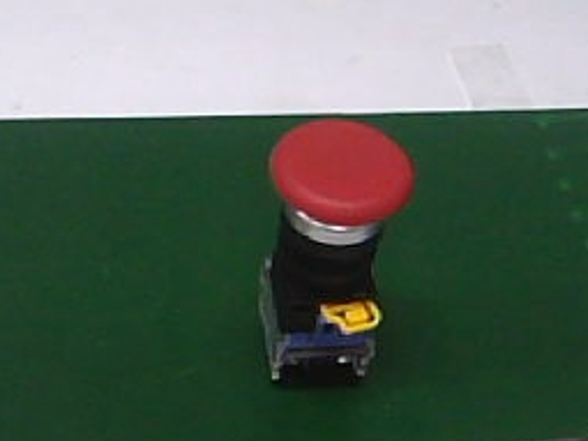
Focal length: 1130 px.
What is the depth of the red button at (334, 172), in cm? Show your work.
Physical size ~ 3.8 cm
Edges: (270, 172), (413, 172)
Size in pixels = 413 - 270 = 143 px
Distance = focal length * physical size / size in pixels = 1130 * 3.8 / 143 = 30.0 cm
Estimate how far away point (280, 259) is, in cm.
32.0
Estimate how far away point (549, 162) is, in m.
0.419
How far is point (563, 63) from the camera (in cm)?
57.0
